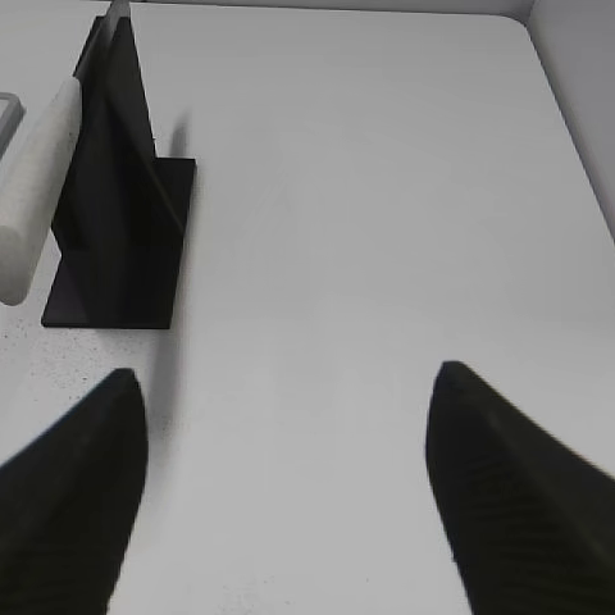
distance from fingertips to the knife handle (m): 0.175
